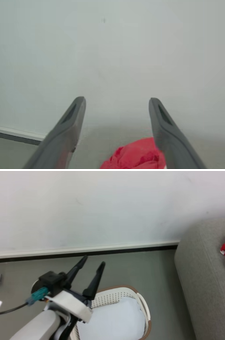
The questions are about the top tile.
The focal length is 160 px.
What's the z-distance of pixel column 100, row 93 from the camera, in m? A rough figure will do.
About 0.58 m

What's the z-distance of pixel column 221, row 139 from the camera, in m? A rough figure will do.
About 0.67 m

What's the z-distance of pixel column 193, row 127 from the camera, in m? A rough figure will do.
About 0.64 m

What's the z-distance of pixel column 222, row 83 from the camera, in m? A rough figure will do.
About 0.51 m

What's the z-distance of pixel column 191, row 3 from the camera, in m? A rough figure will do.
About 0.39 m

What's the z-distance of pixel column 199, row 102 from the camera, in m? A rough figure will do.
About 0.56 m

